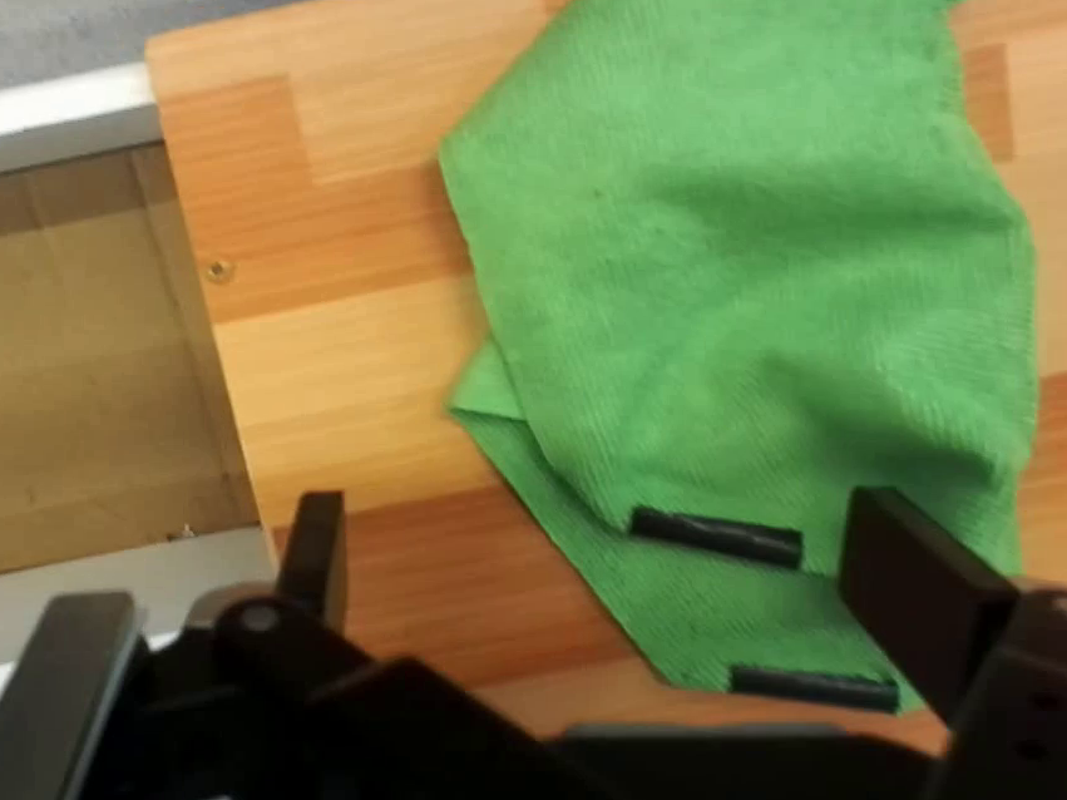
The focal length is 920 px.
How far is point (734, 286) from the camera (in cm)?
24.3
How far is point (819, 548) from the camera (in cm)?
25.7
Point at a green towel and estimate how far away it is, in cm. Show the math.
Pixel: (760, 319)
Edges: (480, 346), (1034, 335)
Span in the image = sqrt((1034 - 480)^2 + (346 - 335)^2) = 554 px
Actual span: about 13.8 cm
Depth = focal length * actual span / span in the image = 920 * 13.8 / 554 = 22.9 cm
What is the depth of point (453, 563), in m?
0.270
